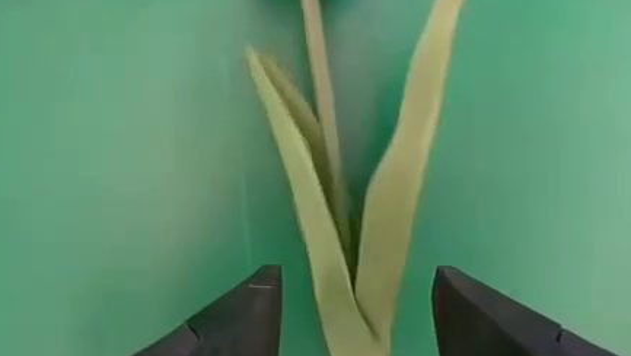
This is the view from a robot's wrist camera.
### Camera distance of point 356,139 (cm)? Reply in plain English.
Point 356,139 lies at roughly 12.5 cm from the camera.

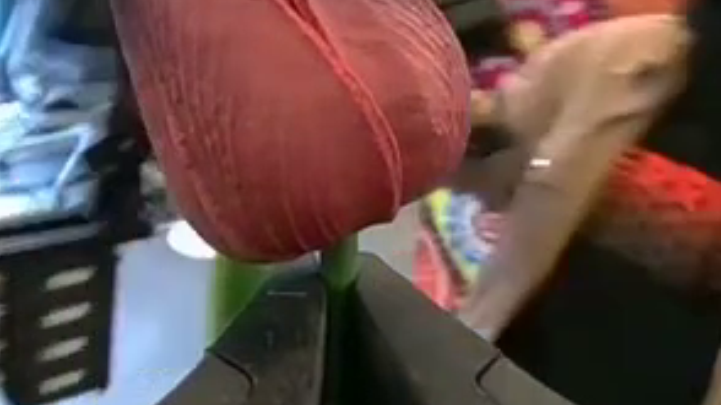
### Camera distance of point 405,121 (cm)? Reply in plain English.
Point 405,121 lies at roughly 9.5 cm from the camera.

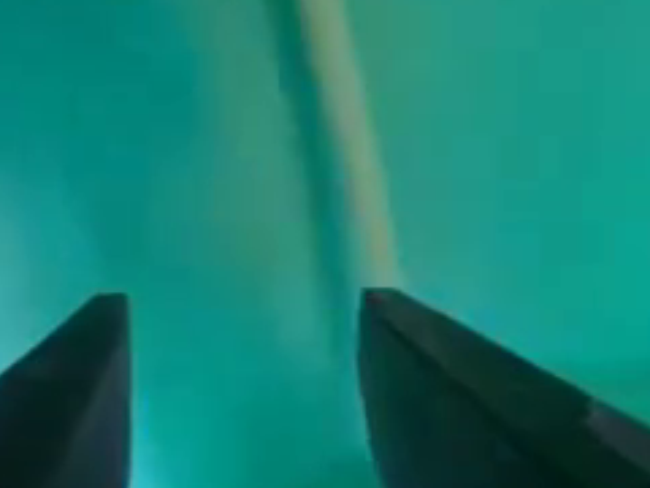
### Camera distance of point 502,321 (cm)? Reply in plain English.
Point 502,321 lies at roughly 19.5 cm from the camera.

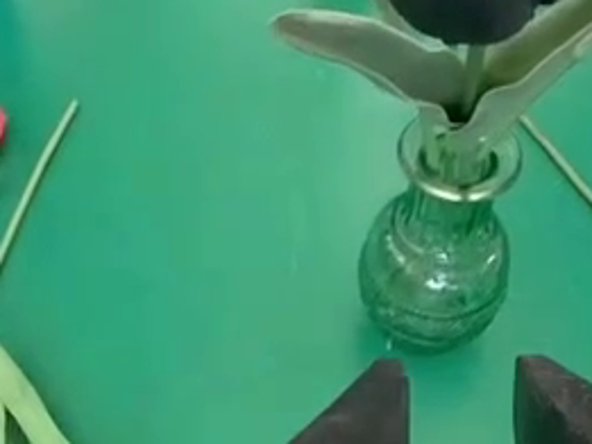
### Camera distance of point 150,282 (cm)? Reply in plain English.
Point 150,282 lies at roughly 42.0 cm from the camera.

